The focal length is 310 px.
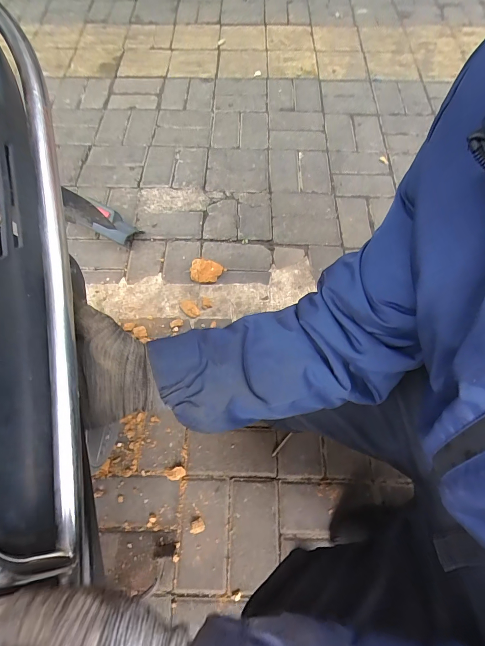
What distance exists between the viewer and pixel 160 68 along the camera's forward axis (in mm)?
1379

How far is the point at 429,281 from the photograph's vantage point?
206 mm

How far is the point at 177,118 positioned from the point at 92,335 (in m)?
1.23

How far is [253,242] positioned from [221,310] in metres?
0.25

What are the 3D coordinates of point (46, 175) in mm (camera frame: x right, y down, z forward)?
(-158, -118, 251)

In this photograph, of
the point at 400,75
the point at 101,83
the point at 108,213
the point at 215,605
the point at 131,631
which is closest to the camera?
the point at 131,631

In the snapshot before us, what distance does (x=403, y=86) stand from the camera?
129.6 cm

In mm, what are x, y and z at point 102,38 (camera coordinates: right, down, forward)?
(-648, -1316, 1438)

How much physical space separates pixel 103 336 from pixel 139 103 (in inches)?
51.62

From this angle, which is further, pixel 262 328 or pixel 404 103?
pixel 404 103

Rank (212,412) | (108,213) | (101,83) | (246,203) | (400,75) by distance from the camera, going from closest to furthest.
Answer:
(212,412), (108,213), (246,203), (101,83), (400,75)

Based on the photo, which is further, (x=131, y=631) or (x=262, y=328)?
(x=262, y=328)

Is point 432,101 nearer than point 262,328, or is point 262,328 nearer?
point 262,328

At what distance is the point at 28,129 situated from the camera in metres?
0.26

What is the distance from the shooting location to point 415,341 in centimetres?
27.9

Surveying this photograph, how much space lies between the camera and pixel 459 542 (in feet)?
0.93

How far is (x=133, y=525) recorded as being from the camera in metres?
0.63

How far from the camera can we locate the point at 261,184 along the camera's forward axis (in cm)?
102.5

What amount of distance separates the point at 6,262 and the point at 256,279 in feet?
2.20

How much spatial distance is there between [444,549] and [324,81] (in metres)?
1.65

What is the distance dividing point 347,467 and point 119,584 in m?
0.50

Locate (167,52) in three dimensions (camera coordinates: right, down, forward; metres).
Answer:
(-0.338, -1.228, 1.412)

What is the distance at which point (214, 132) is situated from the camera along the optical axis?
1164 mm
